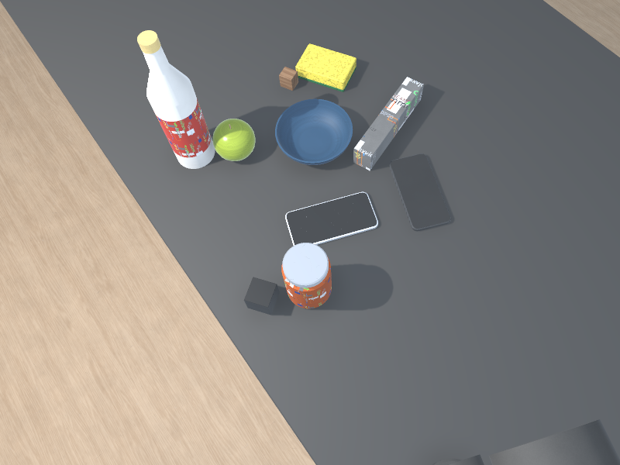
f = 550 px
[INFO] lens-to-sponge at (326, 67) distance: 1120 millimetres
[INFO] the bottle at (176, 106) compared to the bowl at (314, 132), nearer: the bottle
[INFO] distant one of the block at (262, 295), the surface at (326, 142): the surface at (326, 142)
[INFO] camera-to-surface at (344, 143) distance: 1055 millimetres
